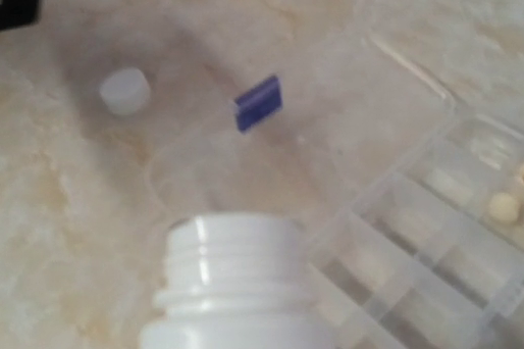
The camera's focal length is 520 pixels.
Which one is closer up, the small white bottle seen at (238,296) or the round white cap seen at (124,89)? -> It looks like the small white bottle is nearer.
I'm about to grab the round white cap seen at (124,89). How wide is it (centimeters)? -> I'd say 2.8 centimeters.
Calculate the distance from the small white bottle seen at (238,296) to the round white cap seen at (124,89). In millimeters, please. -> Just about 235 millimeters.
